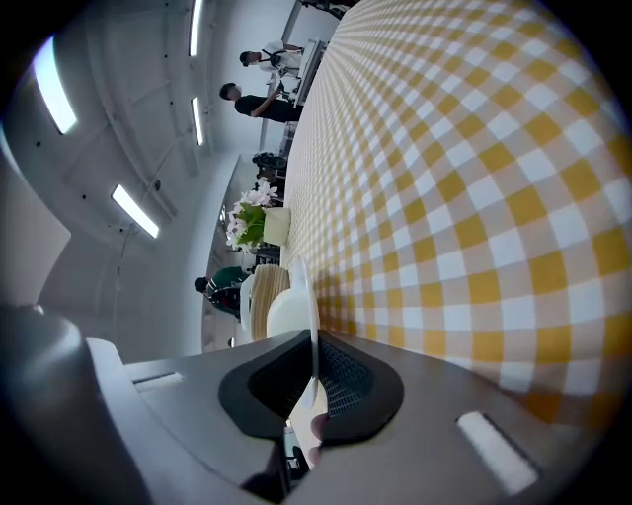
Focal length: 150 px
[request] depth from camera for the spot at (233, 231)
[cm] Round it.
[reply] It's roughly 43 centimetres from the lens.
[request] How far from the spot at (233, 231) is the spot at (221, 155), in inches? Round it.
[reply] Approximately 212 inches.
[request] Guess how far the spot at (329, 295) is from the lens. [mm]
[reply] I'd say 147 millimetres.
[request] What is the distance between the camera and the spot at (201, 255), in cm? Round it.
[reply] 294 centimetres or so.
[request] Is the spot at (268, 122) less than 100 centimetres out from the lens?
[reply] no
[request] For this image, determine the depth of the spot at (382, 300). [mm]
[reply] It's 80 millimetres away.
